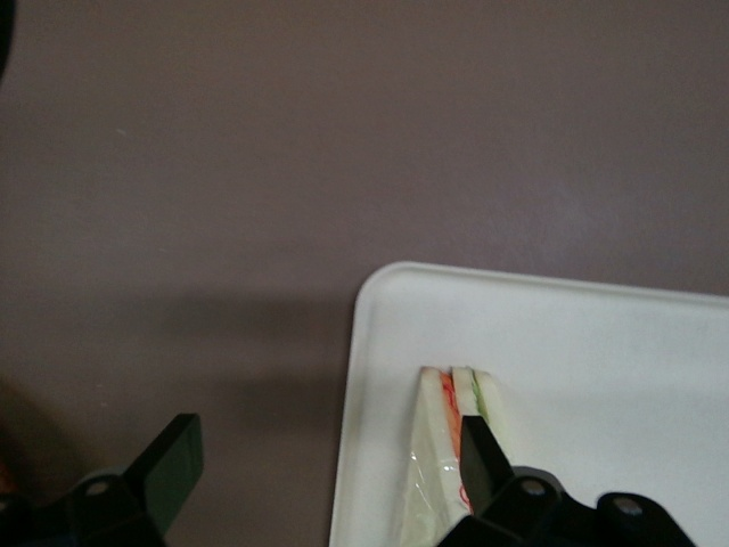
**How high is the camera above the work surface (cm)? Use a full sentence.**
The lens's height over the work surface is 30.5 cm.

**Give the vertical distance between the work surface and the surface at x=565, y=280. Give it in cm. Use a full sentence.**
Relative to the work surface, the height of the surface at x=565, y=280 is 0.0 cm.

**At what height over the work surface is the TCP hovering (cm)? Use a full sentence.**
To bring its tips level with the work surface, the hand must descend 14.4 cm.

